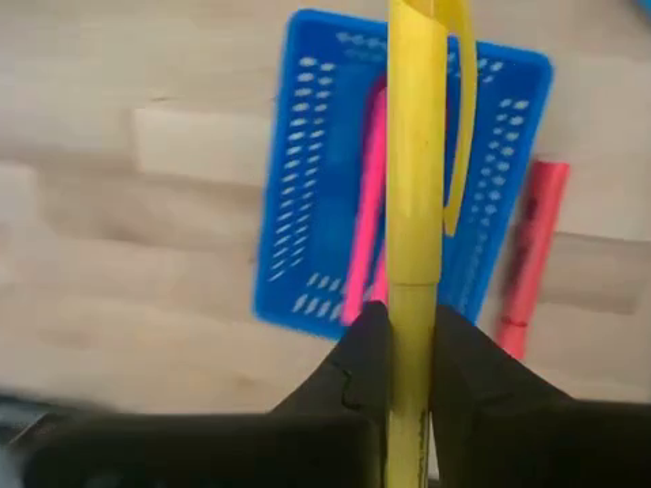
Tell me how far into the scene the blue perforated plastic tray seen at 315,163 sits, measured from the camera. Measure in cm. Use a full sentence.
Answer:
Looking through the camera, the blue perforated plastic tray seen at 315,163 is about 24.9 cm away.
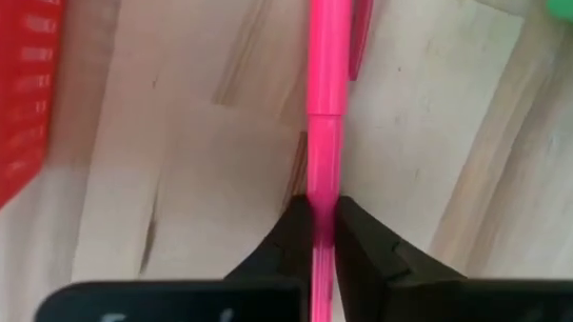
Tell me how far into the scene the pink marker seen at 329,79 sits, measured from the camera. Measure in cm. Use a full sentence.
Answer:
Looking through the camera, the pink marker seen at 329,79 is about 9.2 cm away.
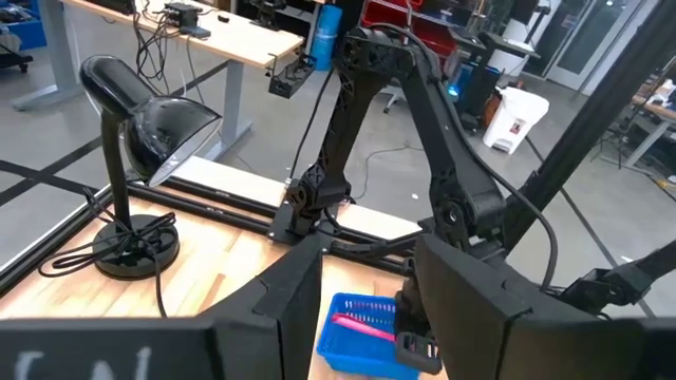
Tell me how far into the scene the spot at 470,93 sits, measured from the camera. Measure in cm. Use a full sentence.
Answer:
Looking through the camera, the spot at 470,93 is about 389.4 cm away.
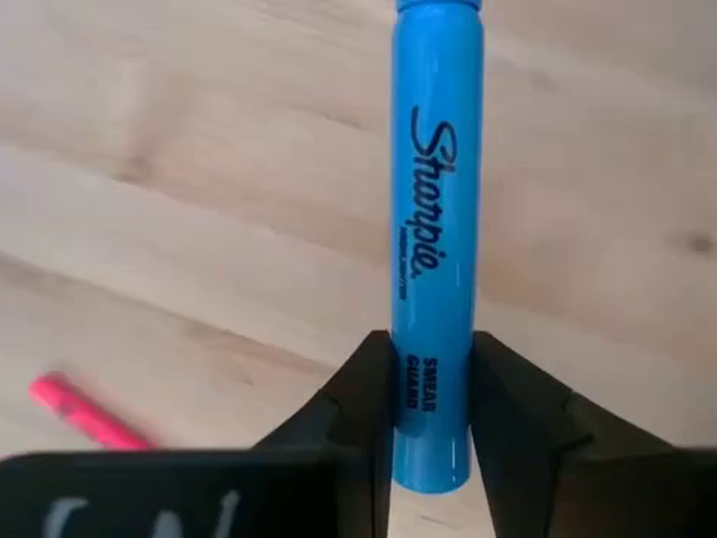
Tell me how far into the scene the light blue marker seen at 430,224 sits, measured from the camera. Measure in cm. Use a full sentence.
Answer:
Looking through the camera, the light blue marker seen at 430,224 is about 9.0 cm away.
